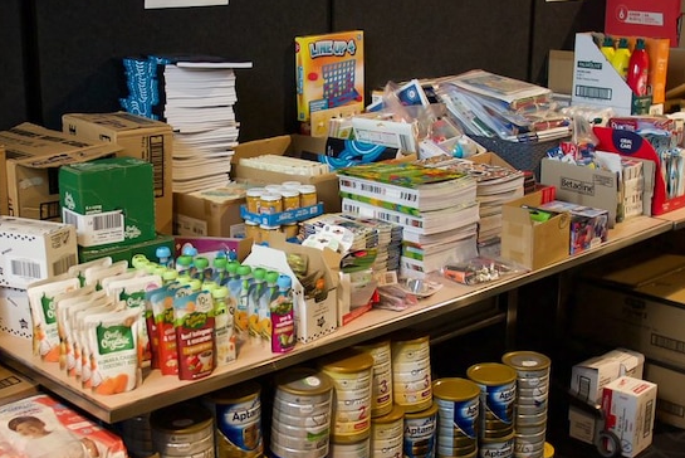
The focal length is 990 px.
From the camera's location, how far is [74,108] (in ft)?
9.54

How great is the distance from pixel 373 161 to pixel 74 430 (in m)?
1.46

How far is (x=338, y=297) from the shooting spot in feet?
7.97

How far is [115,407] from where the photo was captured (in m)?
1.98

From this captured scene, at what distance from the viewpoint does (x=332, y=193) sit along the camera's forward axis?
2.93m

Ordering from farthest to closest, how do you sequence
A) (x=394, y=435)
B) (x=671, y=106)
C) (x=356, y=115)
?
(x=671, y=106)
(x=356, y=115)
(x=394, y=435)

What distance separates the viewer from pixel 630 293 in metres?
3.74

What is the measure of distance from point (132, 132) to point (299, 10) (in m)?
1.05

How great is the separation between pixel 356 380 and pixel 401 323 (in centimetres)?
19

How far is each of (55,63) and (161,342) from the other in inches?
43.2

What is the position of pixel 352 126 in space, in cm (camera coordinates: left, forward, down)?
(-3, 333, -35)

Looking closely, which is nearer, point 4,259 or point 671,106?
point 4,259

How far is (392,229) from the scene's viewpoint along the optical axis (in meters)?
2.76

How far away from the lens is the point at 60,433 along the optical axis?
1931 mm

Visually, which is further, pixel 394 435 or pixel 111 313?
pixel 394 435

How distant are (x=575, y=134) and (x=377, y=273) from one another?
1187 mm

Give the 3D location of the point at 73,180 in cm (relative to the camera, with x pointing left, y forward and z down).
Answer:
(63, 232, -11)

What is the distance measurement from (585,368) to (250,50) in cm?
163

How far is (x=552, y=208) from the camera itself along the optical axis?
9.93 ft

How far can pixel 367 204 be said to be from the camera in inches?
112

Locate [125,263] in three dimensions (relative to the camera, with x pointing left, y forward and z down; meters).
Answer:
(0.50, 2.29, 0.08)

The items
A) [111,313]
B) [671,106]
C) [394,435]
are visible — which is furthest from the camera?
[671,106]

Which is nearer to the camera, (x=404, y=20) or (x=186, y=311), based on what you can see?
(x=186, y=311)
